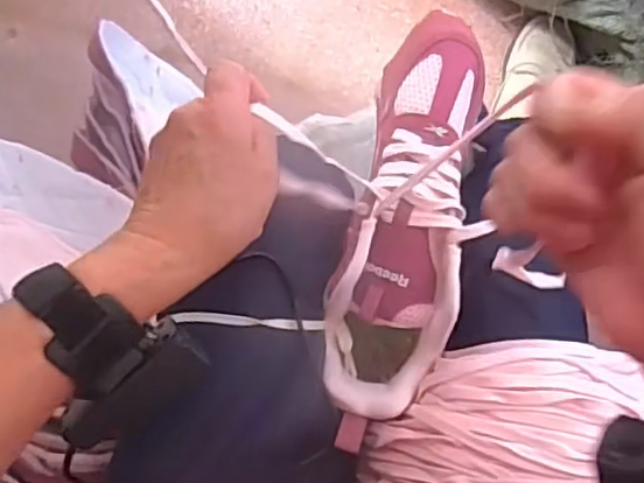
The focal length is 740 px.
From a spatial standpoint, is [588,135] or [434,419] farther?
[434,419]

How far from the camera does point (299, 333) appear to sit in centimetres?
46.7

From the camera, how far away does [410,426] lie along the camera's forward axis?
18.16 inches

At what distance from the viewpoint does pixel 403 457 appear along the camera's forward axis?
0.46 meters

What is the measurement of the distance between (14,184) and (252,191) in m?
0.35

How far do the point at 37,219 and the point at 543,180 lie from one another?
502 mm

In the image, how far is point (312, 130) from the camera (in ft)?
2.00

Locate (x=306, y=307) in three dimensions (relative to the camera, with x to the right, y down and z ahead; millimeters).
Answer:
(-9, 41, 468)

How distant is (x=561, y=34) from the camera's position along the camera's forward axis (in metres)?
0.91

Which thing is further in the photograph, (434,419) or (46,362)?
(434,419)

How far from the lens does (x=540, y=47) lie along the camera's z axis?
910mm

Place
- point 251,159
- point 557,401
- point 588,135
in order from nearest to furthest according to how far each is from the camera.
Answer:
point 588,135
point 251,159
point 557,401

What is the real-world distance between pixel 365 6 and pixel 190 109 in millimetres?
668

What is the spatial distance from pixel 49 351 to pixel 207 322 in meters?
0.15

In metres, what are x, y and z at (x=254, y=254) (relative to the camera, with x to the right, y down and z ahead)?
(-0.039, 0.008, 0.454)

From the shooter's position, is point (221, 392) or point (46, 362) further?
point (221, 392)

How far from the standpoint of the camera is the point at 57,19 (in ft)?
3.22

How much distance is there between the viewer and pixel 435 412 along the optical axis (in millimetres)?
454

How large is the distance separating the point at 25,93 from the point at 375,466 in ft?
2.33

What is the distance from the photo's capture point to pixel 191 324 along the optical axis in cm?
45.6

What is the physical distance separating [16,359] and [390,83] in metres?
0.30

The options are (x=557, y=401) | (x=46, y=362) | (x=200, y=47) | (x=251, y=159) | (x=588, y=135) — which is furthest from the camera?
(x=200, y=47)

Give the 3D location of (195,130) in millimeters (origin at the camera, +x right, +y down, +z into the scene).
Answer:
(-60, -54, 366)
